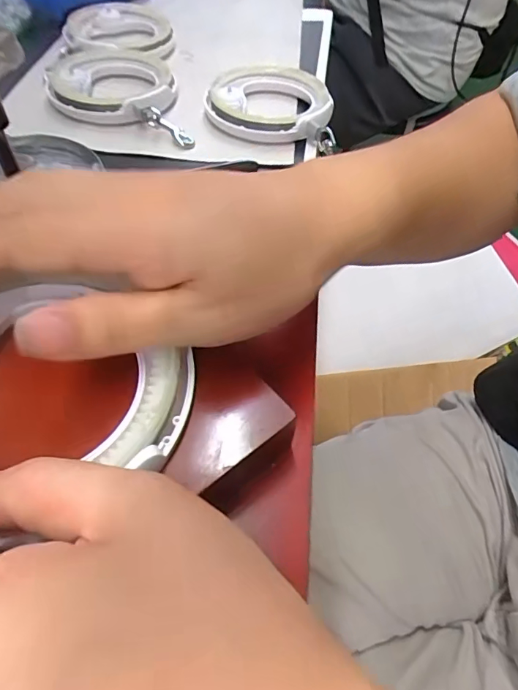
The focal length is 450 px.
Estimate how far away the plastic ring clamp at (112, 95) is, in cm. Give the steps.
Opposite edges: (45, 87), (177, 87)
True span: about 14.1 cm
Apparent span = 177 - 45 = 132 px
Distance from the camera = focal length * true span / apparent span = 450 * 14.1 / 132 = 48.1 cm
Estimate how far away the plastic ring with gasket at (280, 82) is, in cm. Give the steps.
Opposite edges: (204, 101), (333, 108)
True span: about 13.8 cm
Apparent span = sqrt((333 - 204)^2 + (108 - 101)^2) = 129 px
Distance from the camera = focal length * true span / apparent span = 450 * 13.8 / 129 = 48.1 cm
